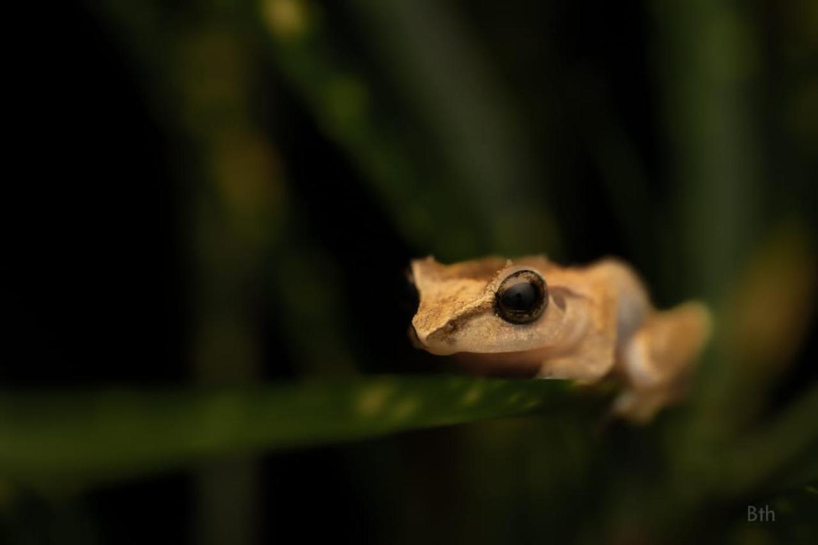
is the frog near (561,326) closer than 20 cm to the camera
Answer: Yes.
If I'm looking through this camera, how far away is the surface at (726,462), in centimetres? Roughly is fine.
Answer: 8 cm.
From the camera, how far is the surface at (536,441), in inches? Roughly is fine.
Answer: 3 in.
